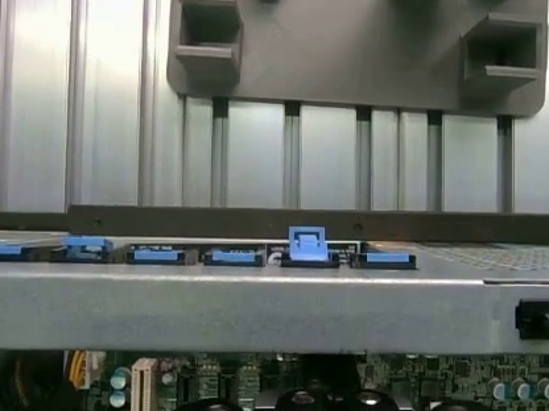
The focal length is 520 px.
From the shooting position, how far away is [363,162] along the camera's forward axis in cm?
28.6

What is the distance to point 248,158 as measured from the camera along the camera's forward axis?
28.6 centimetres

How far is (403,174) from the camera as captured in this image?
28.5cm

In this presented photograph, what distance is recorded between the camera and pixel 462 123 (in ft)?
0.937

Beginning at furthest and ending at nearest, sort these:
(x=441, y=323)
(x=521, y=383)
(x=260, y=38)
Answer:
(x=260, y=38), (x=521, y=383), (x=441, y=323)

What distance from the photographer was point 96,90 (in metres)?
0.286

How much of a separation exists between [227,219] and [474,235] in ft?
0.422

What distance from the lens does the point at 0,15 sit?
0.286 meters

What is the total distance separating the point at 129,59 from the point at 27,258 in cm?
17.7

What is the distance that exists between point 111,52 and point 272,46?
0.088 meters

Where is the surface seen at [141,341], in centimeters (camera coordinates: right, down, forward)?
(-2.9, 3.0, 11.5)

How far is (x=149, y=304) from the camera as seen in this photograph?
0.115 m

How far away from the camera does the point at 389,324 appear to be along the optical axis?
114 mm

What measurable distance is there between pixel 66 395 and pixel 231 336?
0.471ft

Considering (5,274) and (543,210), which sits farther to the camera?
(543,210)

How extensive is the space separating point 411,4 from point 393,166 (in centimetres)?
9.1

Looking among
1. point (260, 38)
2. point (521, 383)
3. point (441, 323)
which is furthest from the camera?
point (260, 38)

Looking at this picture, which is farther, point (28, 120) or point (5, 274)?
point (28, 120)

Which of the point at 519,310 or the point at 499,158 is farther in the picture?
the point at 499,158

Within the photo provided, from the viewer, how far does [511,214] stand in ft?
0.877

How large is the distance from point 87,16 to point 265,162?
12.6 centimetres

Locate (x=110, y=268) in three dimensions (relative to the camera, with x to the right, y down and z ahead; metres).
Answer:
(-0.039, 0.015, 0.126)

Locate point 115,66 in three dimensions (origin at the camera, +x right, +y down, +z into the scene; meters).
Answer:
(-0.086, -0.076, 0.286)
